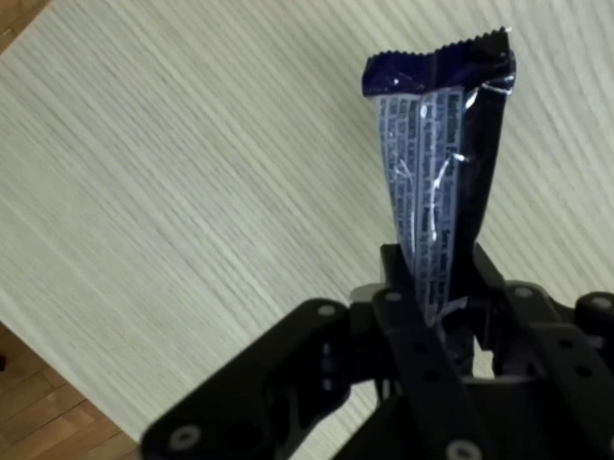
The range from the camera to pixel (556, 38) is 18.8 cm.
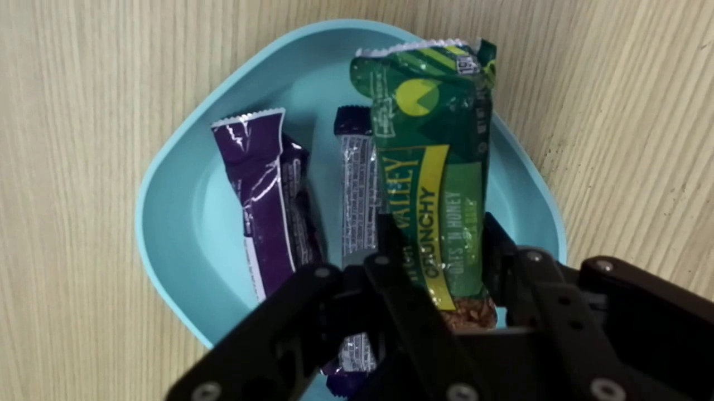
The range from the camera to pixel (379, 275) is 11.4 cm.
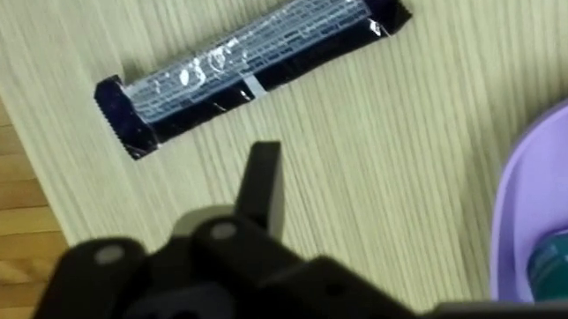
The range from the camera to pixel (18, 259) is 137.2 cm.
